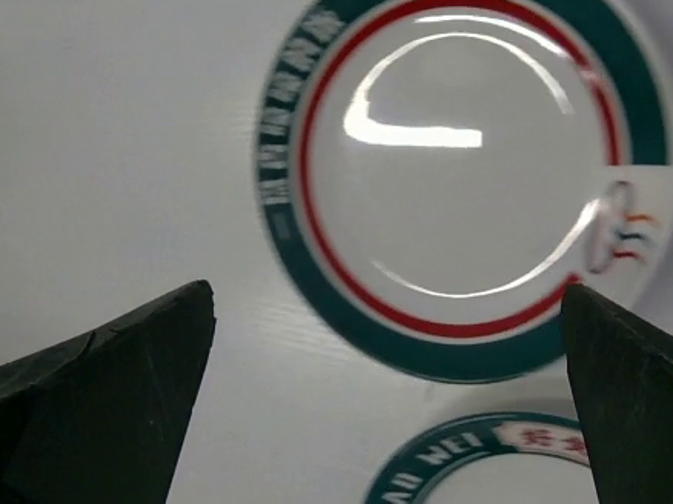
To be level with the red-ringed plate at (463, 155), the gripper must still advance 124 mm.
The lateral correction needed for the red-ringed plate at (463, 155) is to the right.
